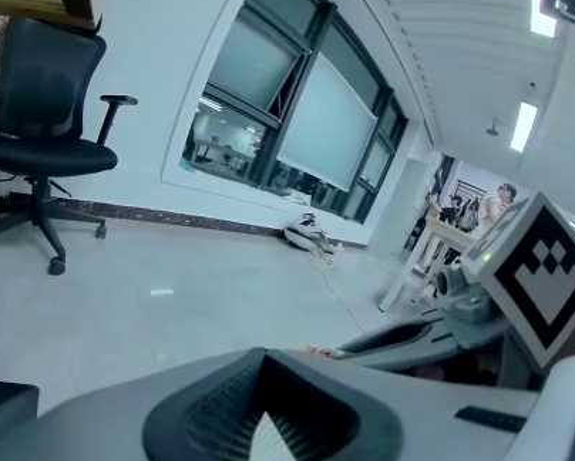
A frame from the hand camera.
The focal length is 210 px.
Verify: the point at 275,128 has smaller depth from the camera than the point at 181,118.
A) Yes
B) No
B
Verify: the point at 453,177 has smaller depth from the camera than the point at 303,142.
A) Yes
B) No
B
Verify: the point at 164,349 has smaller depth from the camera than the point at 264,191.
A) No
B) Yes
B
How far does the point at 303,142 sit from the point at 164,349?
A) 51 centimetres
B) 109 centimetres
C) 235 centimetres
C
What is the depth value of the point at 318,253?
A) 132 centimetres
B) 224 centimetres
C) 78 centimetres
B
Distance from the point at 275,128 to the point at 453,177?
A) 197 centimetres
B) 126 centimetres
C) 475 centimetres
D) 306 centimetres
C
